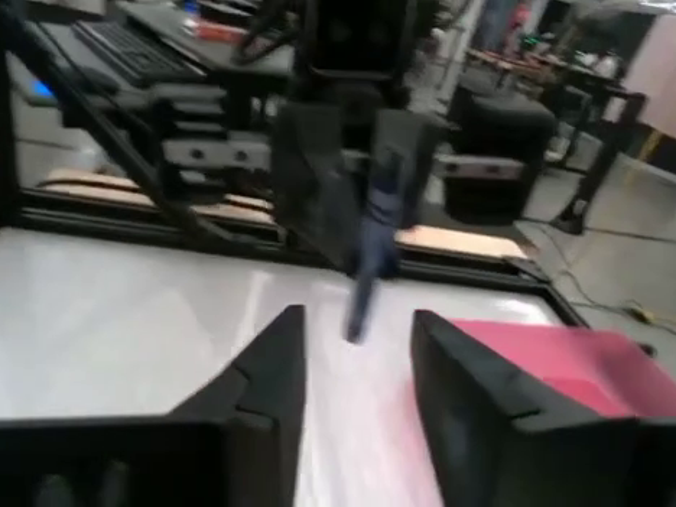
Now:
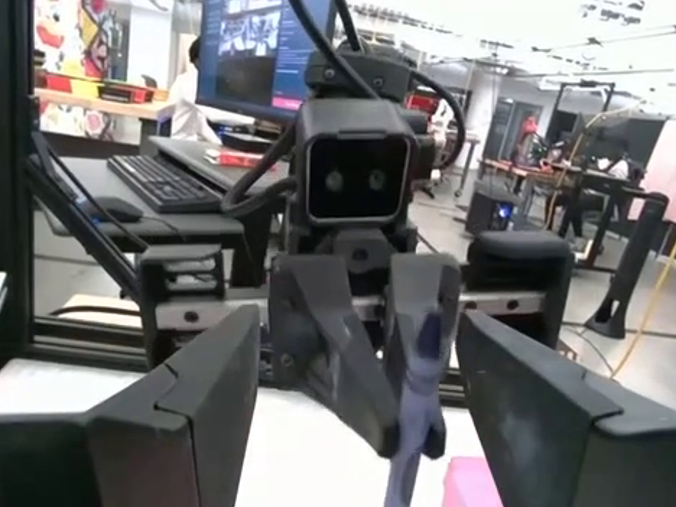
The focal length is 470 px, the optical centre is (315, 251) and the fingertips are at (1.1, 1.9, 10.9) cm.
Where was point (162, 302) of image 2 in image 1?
[169, 138]
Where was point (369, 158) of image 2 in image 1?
[373, 10]
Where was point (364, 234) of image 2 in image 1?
[361, 88]
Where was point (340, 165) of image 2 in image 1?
[346, 16]
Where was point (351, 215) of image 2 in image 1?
[351, 69]
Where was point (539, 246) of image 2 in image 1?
[526, 113]
